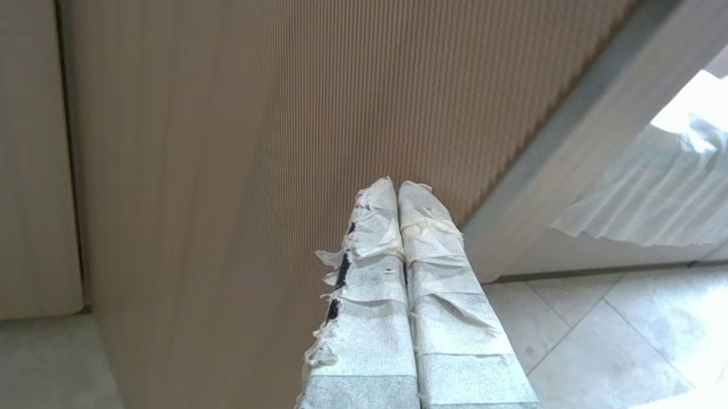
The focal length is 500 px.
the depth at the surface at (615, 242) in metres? around 1.210 meters
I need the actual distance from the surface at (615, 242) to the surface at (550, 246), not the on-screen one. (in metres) around 0.216 meters
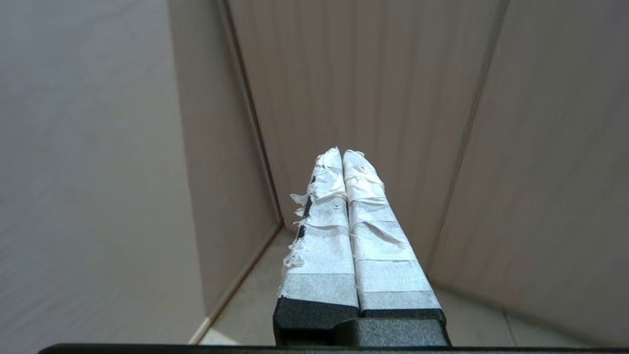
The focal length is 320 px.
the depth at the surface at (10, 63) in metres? around 0.321 meters
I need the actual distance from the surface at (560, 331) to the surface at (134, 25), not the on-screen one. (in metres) around 1.024 meters
